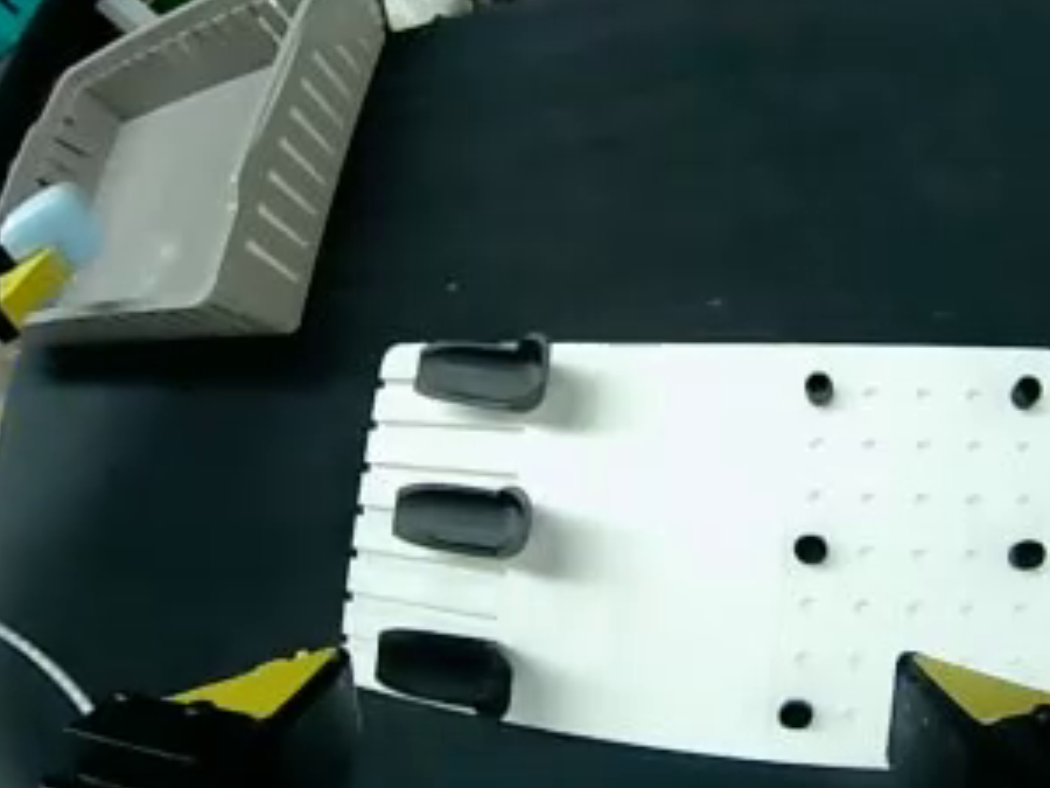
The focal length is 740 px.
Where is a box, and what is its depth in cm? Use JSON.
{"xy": [208, 145], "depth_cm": 46.1}
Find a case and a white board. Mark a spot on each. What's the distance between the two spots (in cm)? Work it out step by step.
Case: at (43, 229), depth ≈ 27.2 cm
White board: at (890, 478), depth ≈ 25.9 cm
Gap across the image ≈ 39.7 cm
Depth gap = 27.2 − 25.9 = 1.3 cm
Total distance = √(gap across the image² + depth gap²) = √(39.7² + 1.3²) = 39.7 cm
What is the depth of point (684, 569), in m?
0.272
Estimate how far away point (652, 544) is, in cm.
27.8
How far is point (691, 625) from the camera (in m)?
0.266
